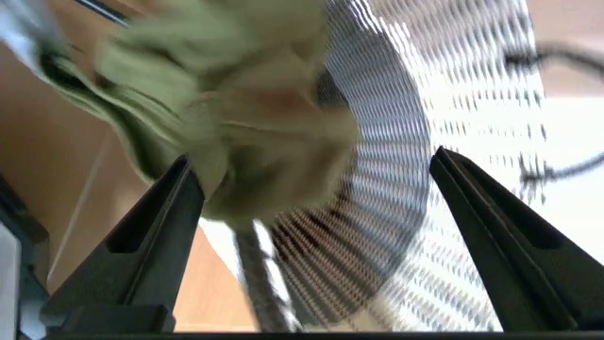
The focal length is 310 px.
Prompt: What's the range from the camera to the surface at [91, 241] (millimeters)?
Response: Looks like 516mm.

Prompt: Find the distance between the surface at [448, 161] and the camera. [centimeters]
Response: About 16.2cm from the camera.

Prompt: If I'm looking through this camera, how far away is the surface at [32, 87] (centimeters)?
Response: It's about 44.3cm away.

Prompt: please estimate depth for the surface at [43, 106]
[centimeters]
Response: It's roughly 45.1cm from the lens.

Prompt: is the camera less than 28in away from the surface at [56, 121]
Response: yes

